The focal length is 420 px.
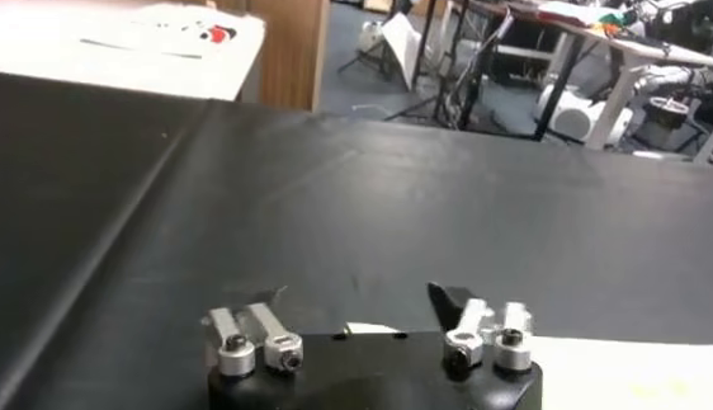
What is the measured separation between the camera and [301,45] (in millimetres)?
973

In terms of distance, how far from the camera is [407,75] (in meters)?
3.141

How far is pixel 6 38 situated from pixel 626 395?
85.8cm

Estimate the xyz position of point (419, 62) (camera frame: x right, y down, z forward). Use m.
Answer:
(0.491, -1.118, 3.265)

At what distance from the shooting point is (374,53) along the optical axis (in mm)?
3661

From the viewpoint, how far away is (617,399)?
249 millimetres

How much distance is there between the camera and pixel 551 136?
2.868 m

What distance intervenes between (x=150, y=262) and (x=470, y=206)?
0.297 metres

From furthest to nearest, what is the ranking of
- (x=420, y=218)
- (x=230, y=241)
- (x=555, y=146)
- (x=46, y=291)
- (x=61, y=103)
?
(x=555, y=146) → (x=61, y=103) → (x=420, y=218) → (x=230, y=241) → (x=46, y=291)

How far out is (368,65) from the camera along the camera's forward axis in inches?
139.37

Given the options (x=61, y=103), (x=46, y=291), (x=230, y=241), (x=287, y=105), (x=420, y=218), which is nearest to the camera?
(x=46, y=291)

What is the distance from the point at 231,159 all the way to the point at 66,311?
21.4 cm

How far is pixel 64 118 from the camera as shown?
17.11 inches

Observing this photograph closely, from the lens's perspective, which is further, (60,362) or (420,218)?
(420,218)

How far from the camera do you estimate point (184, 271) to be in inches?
11.48

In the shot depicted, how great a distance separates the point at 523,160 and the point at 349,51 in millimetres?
3612

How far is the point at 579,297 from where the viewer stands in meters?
0.342

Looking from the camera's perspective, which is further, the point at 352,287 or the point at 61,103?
the point at 61,103

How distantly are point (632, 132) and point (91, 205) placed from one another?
3.588m

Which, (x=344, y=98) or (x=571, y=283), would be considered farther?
(x=344, y=98)

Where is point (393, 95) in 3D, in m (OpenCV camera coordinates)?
(0.270, -0.794, 3.025)

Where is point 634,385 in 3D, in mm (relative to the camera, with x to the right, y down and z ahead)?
(170, 110, 260)

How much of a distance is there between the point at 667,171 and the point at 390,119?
1960 mm
